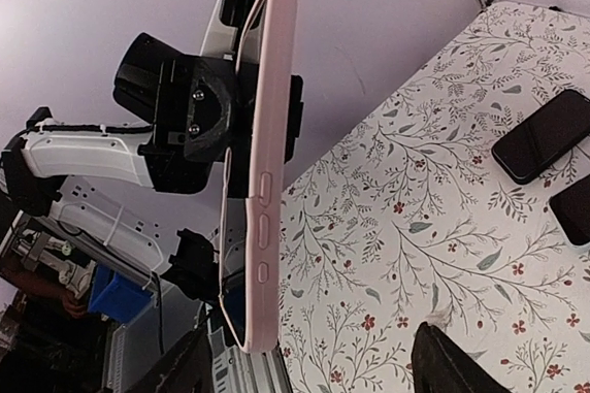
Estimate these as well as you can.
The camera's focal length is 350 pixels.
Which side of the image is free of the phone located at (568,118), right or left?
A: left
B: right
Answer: A: left
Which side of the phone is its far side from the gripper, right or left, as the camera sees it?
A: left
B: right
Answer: B: right
